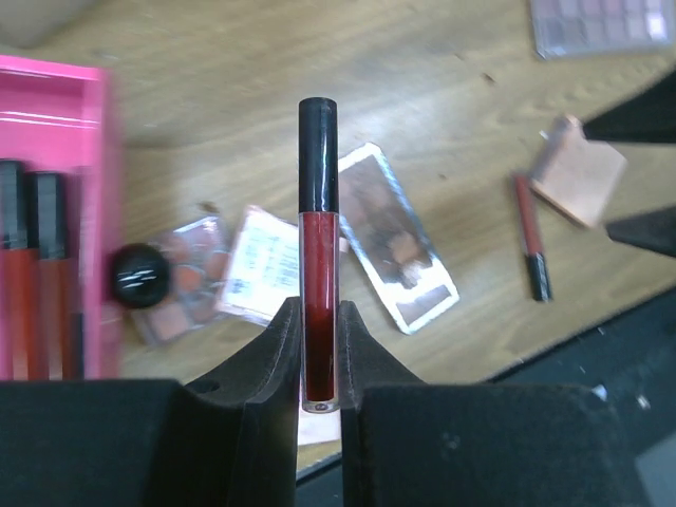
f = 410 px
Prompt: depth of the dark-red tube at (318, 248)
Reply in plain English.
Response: That's 0.133 m.

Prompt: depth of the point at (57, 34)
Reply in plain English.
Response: That's 0.247 m.

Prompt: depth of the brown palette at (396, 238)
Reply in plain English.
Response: That's 0.293 m.

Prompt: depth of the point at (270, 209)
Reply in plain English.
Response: That's 0.280 m.

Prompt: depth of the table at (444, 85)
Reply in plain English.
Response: That's 0.306 m.

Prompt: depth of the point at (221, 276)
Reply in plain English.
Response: That's 0.268 m.

